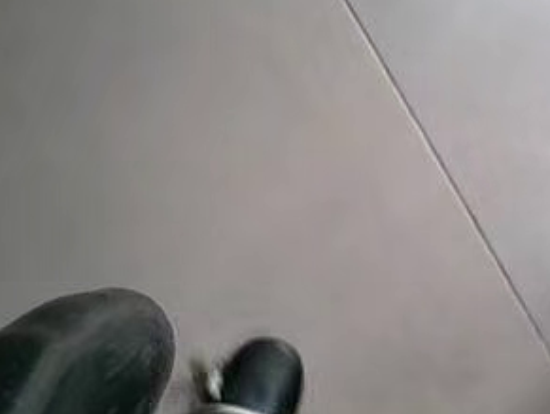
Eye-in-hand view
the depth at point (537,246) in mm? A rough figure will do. Around 636 millimeters
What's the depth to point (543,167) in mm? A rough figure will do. Around 636 millimeters
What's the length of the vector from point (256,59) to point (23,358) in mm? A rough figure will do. Around 593 millimeters
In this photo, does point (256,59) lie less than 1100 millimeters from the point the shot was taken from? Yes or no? Yes
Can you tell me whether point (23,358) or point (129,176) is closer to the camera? Point (23,358)
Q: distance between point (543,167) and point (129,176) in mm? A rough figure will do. Around 348 millimeters
